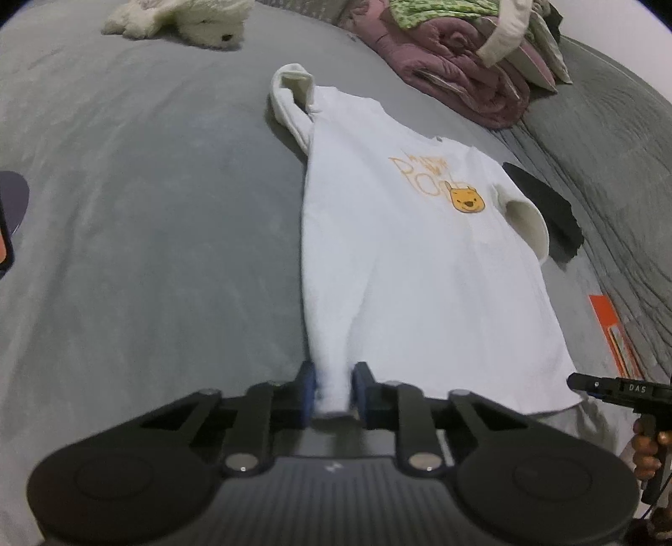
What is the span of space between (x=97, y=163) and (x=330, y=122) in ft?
0.738

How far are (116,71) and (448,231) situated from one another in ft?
1.336

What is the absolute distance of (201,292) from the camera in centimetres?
15.2

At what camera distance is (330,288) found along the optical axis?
0.182 m

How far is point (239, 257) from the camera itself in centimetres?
17.5

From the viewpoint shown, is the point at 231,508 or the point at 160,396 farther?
the point at 160,396

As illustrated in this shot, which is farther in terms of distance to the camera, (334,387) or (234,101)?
(234,101)

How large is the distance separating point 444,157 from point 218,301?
1.262 feet

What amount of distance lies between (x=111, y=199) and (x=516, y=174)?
0.620 m

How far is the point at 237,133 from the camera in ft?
0.784

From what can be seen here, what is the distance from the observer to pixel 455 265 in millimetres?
257

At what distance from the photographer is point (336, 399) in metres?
0.148

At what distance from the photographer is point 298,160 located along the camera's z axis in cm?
25.7

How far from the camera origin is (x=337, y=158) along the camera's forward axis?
0.835 ft

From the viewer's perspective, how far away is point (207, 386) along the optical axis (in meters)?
0.130

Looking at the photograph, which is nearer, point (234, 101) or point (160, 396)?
point (160, 396)

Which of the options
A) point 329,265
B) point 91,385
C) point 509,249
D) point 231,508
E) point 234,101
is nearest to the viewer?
point 231,508

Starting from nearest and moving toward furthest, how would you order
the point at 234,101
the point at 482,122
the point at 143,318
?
the point at 143,318, the point at 234,101, the point at 482,122

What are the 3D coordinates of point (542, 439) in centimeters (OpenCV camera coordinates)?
(5.4, 3.7, 6.2)

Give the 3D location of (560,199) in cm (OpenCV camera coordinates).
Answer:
(47.3, -20.3, 50.7)

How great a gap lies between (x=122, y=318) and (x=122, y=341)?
0.012 metres

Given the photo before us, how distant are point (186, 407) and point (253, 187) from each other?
170 mm

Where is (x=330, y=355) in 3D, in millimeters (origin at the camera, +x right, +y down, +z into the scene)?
(-2, 30, 158)
